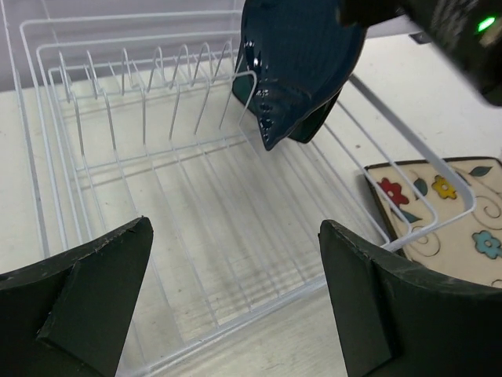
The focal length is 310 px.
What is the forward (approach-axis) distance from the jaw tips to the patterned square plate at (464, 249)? ~0.09 metres
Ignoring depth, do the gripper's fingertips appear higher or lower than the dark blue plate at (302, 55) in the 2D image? lower
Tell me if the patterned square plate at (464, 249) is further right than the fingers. yes
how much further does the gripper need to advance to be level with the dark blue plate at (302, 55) ~0.20 metres
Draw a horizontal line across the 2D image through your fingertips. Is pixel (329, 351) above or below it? below
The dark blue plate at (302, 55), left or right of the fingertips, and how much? right 0.06 metres
